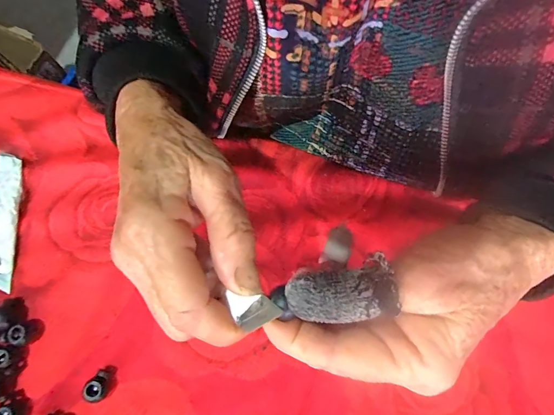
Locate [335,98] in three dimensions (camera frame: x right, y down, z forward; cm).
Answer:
(4.0, -7.5, 23.5)

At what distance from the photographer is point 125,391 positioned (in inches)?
9.25

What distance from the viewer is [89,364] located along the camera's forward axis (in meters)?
0.238

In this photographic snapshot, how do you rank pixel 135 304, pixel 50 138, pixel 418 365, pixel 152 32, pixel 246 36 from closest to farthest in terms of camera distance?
pixel 418 365 < pixel 246 36 < pixel 152 32 < pixel 135 304 < pixel 50 138

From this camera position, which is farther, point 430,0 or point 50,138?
point 50,138

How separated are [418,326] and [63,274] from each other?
0.780 feet

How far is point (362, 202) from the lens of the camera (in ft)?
0.889

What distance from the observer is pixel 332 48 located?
0.583 ft

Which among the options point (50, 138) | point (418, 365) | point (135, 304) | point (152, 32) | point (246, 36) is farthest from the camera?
point (50, 138)

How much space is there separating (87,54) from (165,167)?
0.117m

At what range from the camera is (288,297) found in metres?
0.150

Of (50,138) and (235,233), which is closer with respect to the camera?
(235,233)

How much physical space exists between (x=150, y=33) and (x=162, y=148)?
0.326 feet

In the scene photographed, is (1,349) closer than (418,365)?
No

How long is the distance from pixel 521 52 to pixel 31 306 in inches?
12.75

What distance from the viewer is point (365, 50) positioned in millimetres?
190

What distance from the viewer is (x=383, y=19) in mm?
170

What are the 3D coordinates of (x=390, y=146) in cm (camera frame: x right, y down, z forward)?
(7.6, -4.0, 23.0)

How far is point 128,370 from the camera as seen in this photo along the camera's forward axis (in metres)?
0.239

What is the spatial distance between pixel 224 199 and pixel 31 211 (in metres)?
0.191

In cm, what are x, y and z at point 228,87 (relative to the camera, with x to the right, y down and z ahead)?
(-3.1, -7.7, 22.3)

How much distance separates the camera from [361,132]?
0.793 ft

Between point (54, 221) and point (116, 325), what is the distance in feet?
0.295
